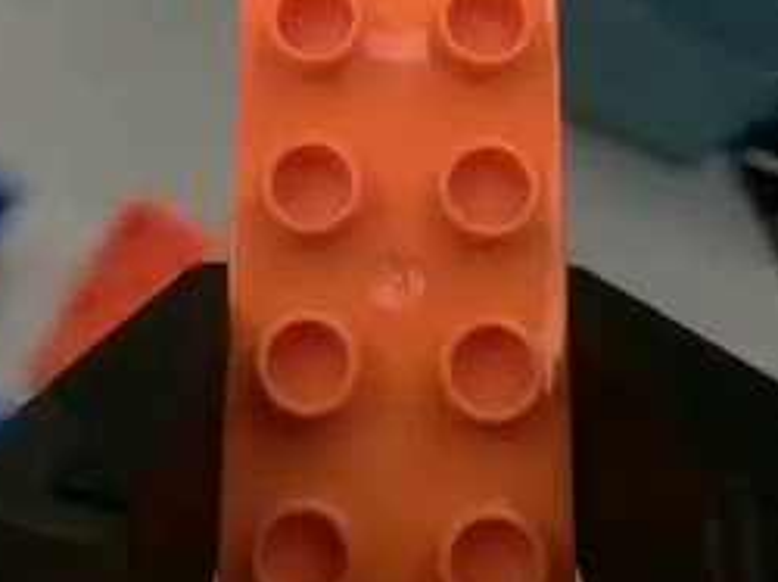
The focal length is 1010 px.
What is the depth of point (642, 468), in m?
0.076
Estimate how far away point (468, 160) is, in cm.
9.4
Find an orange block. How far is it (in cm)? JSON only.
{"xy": [393, 533], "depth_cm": 8.6}
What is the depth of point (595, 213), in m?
0.484
